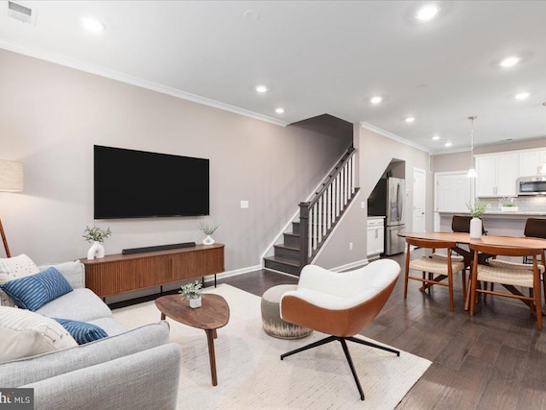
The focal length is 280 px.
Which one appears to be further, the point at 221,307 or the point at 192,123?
the point at 192,123

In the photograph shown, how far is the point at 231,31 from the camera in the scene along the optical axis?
2530 mm

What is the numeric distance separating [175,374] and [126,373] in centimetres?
20

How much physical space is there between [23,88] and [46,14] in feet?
3.03

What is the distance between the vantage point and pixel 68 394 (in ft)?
2.82

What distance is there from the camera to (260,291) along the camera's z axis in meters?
3.90

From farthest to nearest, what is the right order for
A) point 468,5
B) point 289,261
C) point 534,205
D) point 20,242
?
point 534,205
point 289,261
point 20,242
point 468,5

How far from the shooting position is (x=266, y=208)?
5.18m

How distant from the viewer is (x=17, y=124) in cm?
286

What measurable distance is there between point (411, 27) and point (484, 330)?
2.95 m

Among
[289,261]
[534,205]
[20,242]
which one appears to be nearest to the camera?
[20,242]

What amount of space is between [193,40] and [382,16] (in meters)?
1.73

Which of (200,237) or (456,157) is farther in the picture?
(456,157)

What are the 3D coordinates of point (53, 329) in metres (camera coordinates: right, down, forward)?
(-0.83, 0.47, 1.05)

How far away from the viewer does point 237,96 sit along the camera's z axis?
409 cm

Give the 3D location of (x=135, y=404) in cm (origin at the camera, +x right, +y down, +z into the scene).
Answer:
(-50, 72, 101)

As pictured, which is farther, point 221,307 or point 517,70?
point 517,70

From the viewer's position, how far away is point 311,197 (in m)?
6.19

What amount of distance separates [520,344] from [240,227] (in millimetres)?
3703

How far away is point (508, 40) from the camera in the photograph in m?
2.60

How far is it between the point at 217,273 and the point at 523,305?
3923mm

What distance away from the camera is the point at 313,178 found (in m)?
6.21

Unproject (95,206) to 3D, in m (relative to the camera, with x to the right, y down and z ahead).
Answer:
(-2.10, 0.02, 3.30)
